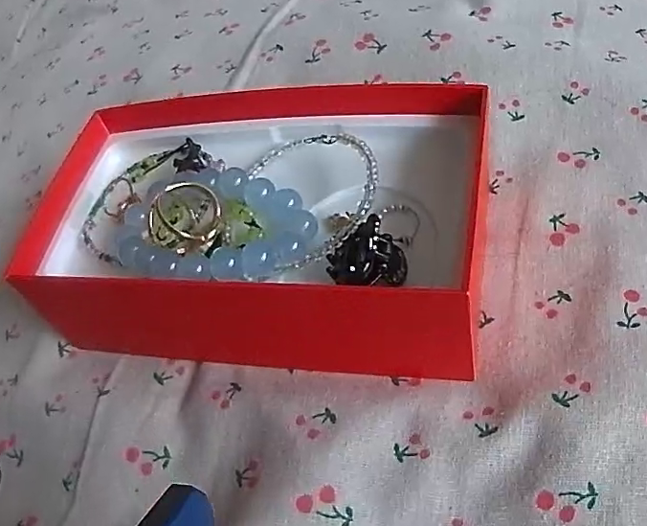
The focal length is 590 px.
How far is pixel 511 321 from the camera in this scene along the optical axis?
205 mm

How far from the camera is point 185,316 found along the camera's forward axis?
0.20 m

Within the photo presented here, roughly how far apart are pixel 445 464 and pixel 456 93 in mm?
131

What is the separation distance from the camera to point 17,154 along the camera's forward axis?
358 mm

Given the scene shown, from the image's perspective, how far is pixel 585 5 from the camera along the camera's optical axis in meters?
0.30

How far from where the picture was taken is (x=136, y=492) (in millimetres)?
204

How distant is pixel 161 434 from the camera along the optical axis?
21.6cm

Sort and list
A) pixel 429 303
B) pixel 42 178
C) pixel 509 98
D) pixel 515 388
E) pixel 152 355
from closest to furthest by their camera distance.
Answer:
pixel 429 303
pixel 515 388
pixel 152 355
pixel 509 98
pixel 42 178

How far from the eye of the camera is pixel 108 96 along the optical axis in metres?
0.35

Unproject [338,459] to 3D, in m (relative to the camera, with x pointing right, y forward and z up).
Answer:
(0.003, 0.189, -0.065)

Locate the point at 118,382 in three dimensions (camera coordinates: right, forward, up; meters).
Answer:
(-0.087, 0.232, -0.047)

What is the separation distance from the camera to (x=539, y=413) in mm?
176

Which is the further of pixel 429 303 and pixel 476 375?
pixel 476 375

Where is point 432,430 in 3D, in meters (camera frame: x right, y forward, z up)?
(0.035, 0.186, -0.055)

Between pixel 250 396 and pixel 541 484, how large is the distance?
108 millimetres

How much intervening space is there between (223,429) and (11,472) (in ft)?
0.35

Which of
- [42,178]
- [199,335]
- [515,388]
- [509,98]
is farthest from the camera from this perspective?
[42,178]

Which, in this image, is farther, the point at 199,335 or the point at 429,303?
the point at 199,335

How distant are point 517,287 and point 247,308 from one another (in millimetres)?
100

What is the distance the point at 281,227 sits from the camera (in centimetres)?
20.4

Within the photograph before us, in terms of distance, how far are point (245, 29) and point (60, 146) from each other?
0.13 metres

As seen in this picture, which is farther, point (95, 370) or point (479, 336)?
point (95, 370)

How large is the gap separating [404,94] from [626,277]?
0.355 feet
